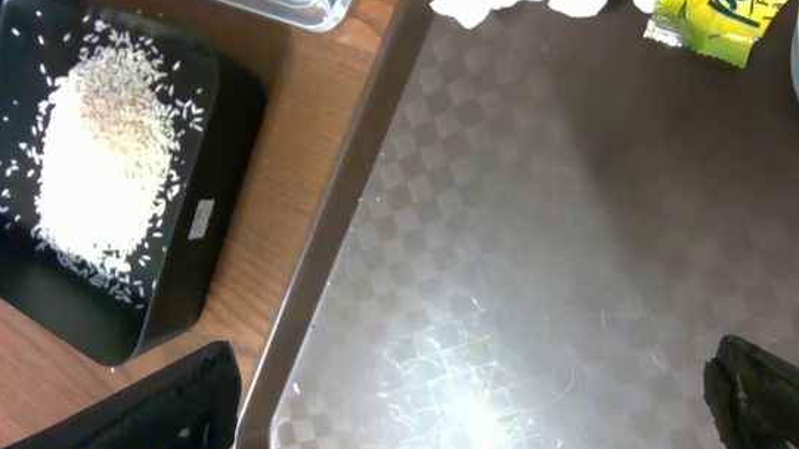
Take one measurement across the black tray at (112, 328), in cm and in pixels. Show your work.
Real size ≈ 19.9 cm
Edges: (42, 324), (138, 15)
Size in the image = √((138 - 42)² + (324 - 15)²) = 324 px
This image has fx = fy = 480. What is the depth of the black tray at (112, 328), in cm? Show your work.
Distance from the camera = focal length × real size / size in the image = 480 × 19.9 / 324 = 29.5 cm
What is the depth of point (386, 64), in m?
0.244
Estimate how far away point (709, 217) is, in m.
0.205
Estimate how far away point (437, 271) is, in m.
0.242
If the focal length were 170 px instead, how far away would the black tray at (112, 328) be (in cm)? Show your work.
Distance from the camera = focal length × real size / size in the image = 170 × 19.9 / 324 = 10.4 cm
